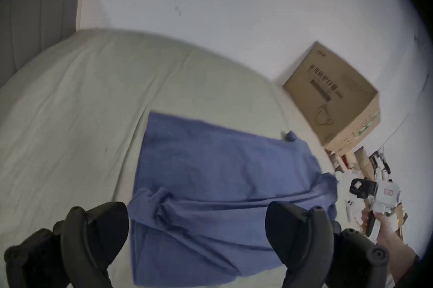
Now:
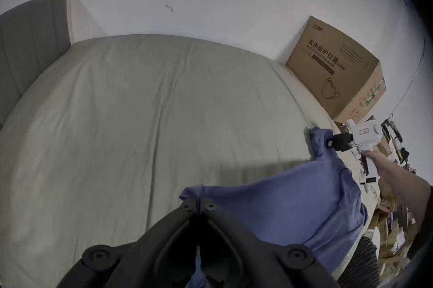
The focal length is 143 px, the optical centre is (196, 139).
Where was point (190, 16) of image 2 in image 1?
[196, 24]
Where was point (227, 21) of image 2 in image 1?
[231, 35]
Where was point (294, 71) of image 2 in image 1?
[290, 94]
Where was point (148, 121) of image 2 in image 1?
[128, 118]
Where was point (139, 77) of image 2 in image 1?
[131, 74]
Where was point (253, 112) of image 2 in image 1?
[240, 128]
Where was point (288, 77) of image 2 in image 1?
[283, 99]
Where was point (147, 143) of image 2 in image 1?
[121, 141]
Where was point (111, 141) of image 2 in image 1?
[86, 133]
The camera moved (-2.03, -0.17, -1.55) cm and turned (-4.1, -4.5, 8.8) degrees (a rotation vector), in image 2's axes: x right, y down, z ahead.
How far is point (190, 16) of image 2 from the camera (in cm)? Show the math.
In image 1: (196, 24)
Lens distortion: too large to triangulate
Depth by eye ≈ 59.5 cm
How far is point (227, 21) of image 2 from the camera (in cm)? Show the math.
In image 1: (231, 35)
Lens distortion: too large to triangulate
Depth by eye ≈ 63.9 cm
